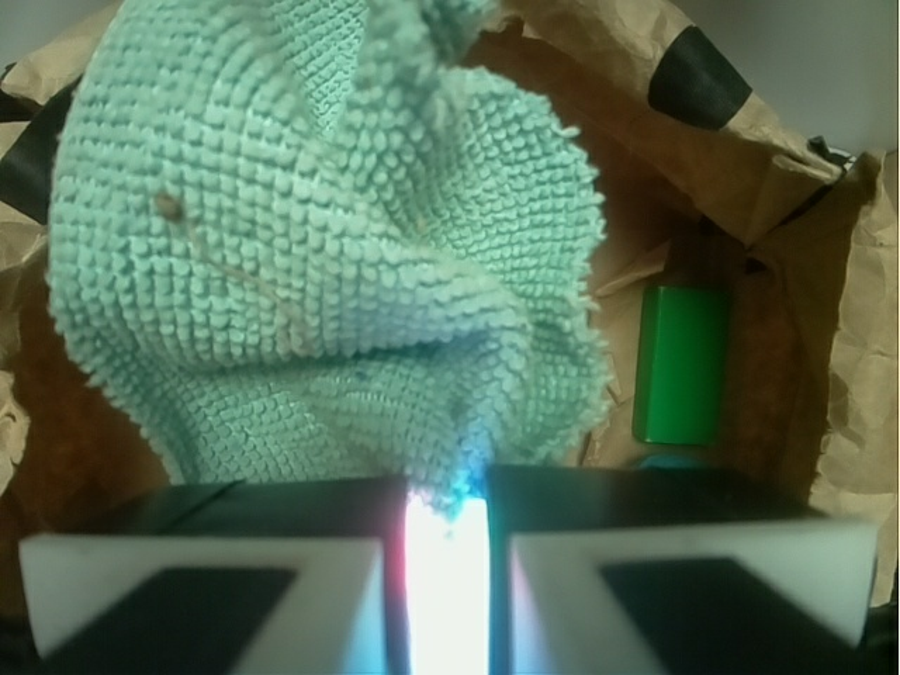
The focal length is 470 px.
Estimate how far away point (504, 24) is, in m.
0.120
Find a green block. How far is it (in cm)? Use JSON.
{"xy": [682, 348], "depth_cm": 18.1}
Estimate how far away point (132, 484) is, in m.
0.186
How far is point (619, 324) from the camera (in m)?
0.193
